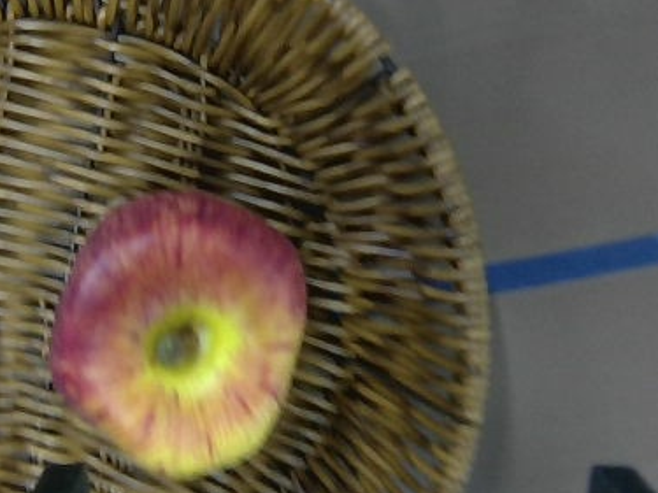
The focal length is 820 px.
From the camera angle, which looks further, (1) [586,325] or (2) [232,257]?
(1) [586,325]

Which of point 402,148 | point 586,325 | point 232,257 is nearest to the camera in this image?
point 232,257

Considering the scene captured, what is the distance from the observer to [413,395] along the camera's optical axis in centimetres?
24.5

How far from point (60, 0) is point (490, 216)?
0.481 ft

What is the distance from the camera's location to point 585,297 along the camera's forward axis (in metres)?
0.27

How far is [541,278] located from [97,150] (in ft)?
0.48

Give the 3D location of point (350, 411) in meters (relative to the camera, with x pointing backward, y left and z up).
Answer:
(-0.258, -0.006, -0.051)

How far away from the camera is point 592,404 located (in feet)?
0.91

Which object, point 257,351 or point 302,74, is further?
point 302,74

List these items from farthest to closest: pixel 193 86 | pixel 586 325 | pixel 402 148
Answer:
pixel 586 325 → pixel 193 86 → pixel 402 148

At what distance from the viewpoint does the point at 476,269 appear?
22.1cm

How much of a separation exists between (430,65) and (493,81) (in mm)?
20

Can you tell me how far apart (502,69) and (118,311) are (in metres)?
0.14

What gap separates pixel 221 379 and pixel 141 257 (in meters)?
0.04

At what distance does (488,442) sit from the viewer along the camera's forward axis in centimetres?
27.8

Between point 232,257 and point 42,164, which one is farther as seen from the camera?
point 42,164

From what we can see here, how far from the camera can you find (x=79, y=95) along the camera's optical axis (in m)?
0.24

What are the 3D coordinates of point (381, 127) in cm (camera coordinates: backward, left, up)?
(-22.3, -1.4, 3.2)

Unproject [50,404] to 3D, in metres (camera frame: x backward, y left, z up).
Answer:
(-0.258, 0.089, -0.051)

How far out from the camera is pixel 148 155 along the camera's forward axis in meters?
0.25

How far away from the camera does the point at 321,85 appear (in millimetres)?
228

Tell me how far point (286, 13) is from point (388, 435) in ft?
0.41

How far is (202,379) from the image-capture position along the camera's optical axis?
0.19 metres
